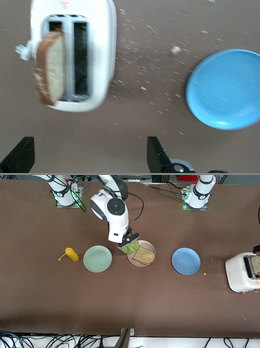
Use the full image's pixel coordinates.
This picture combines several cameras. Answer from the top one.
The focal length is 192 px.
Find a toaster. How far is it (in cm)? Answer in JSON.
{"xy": [97, 17], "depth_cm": 30.1}
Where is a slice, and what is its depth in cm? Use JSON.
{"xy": [51, 68], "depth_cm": 27.1}
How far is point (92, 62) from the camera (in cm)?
31.9
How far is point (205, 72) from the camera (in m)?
0.45
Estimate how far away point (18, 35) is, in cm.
48.9
